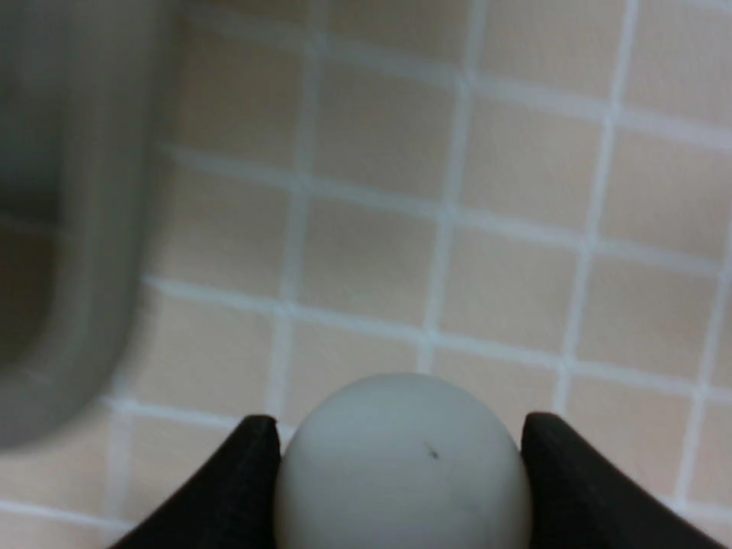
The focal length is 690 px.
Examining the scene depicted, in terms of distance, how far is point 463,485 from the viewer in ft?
0.30

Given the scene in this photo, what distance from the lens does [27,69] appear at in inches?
7.98

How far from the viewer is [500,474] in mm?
95

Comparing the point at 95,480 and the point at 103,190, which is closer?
the point at 103,190

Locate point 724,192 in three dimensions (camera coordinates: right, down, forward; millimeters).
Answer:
(117, -27, 227)

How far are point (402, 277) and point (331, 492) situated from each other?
0.445ft

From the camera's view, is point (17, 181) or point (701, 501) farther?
point (701, 501)

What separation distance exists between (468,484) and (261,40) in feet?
0.52

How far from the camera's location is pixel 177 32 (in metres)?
0.20

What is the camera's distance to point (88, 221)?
0.12 meters

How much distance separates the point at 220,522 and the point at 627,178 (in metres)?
0.18

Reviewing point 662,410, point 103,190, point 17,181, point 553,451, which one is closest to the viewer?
point 553,451

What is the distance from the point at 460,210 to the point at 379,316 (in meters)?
0.04

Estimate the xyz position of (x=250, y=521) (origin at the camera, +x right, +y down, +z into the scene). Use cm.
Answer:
(-1.6, 3.4, 9.4)

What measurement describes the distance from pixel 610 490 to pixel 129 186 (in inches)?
3.65

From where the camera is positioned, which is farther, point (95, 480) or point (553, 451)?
point (95, 480)

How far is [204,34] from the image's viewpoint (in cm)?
20.6

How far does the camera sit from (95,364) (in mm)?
131

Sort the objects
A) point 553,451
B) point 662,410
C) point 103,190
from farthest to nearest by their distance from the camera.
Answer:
point 662,410 > point 103,190 > point 553,451

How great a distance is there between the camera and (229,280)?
219 mm

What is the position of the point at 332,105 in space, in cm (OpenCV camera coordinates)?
(-1.0, -5.2, 21.3)

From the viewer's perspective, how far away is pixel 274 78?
0.21 m

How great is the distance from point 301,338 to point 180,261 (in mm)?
45
